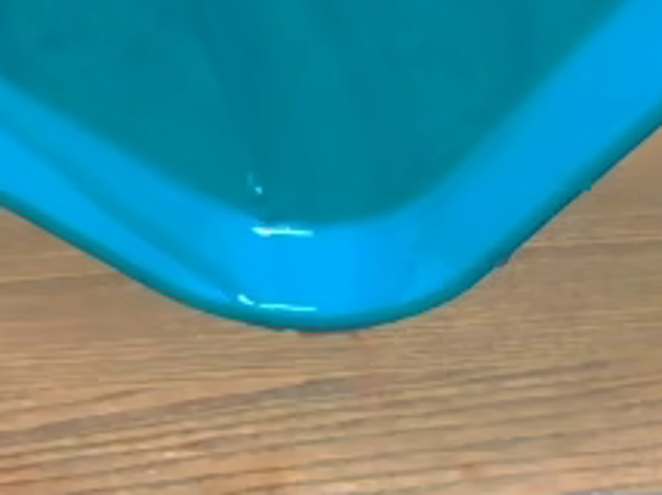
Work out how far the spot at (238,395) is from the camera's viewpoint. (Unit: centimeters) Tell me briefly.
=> Somewhere near 42.1 centimetres.
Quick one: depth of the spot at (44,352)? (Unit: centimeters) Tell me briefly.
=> Around 47.1 centimetres.
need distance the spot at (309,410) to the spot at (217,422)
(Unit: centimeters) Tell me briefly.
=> Best guess: 3.7 centimetres.
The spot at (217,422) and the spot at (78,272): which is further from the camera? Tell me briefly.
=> The spot at (78,272), I'd say.
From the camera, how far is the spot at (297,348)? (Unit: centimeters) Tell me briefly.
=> I'd say 44.3 centimetres.
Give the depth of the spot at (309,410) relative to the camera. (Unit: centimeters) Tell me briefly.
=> The camera is 40.6 centimetres from the spot at (309,410).
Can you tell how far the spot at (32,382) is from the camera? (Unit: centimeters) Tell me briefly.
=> It's about 45.0 centimetres away.
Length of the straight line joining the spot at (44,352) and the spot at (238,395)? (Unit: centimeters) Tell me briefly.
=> Close to 10.6 centimetres.
